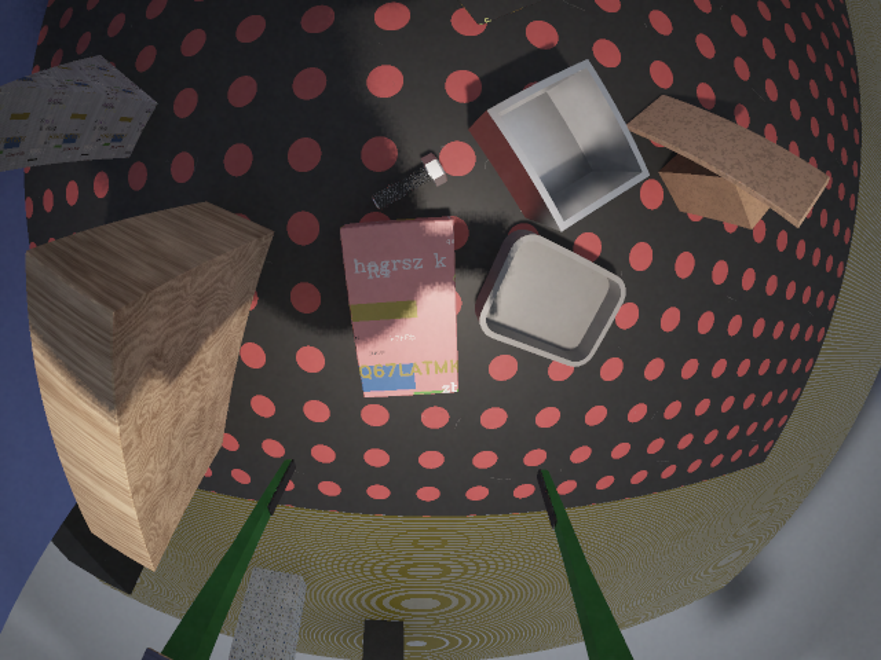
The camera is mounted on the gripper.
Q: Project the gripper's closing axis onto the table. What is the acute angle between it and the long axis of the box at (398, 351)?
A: 86°
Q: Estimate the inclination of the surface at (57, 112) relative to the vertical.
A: 0°
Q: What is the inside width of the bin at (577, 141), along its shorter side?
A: 0.06 meters
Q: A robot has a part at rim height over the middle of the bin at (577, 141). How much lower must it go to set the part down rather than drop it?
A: 0.06 meters
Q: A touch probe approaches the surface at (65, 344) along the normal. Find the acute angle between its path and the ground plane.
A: 90°
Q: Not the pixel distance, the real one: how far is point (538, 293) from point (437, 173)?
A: 0.11 meters
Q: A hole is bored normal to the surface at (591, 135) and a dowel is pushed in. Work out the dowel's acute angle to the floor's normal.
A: 90°
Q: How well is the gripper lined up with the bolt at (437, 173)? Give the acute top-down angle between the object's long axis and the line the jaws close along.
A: 31°
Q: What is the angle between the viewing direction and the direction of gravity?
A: 24°
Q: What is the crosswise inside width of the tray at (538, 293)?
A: 0.07 meters
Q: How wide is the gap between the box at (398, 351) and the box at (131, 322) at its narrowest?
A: 0.05 meters
